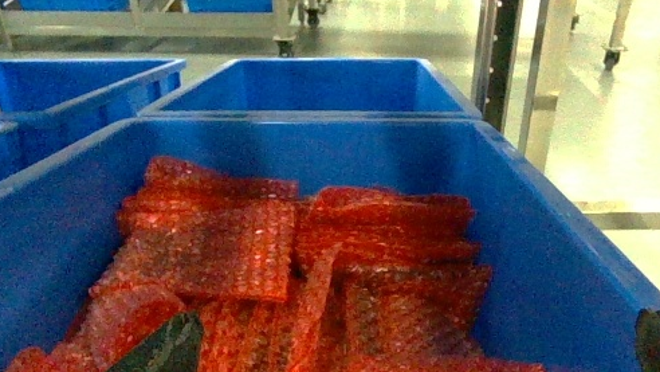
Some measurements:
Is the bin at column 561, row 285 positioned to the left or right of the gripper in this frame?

right

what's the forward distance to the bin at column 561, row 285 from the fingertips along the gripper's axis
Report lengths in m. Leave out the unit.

0.148

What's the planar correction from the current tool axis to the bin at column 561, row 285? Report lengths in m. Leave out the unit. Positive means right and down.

0.091, 0.102

